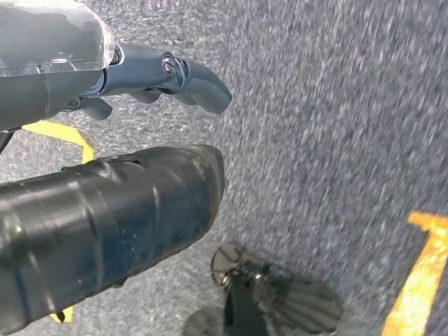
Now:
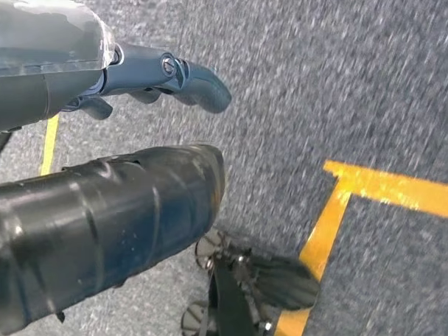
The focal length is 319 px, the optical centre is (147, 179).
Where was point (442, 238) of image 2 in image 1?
out of view
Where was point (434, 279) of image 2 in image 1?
out of view
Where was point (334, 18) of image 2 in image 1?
out of view
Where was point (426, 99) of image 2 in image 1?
out of view
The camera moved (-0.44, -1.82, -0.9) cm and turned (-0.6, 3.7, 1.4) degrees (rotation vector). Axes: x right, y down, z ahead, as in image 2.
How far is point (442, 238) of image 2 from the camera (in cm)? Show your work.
Same point in image 1: out of view, so can't triangulate
Depth ≈ 18.4 cm
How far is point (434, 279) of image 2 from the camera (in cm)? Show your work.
Same point in image 1: out of view, so can't triangulate
Depth ≈ 18.9 cm
